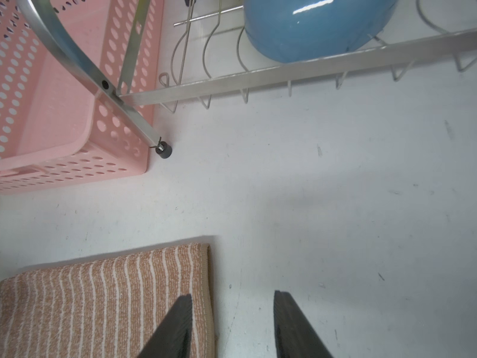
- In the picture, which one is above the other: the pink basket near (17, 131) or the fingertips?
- the pink basket near (17, 131)
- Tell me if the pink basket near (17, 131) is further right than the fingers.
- no
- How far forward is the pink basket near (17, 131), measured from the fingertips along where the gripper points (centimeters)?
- 23.9 cm
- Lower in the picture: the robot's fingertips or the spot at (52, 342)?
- the spot at (52, 342)
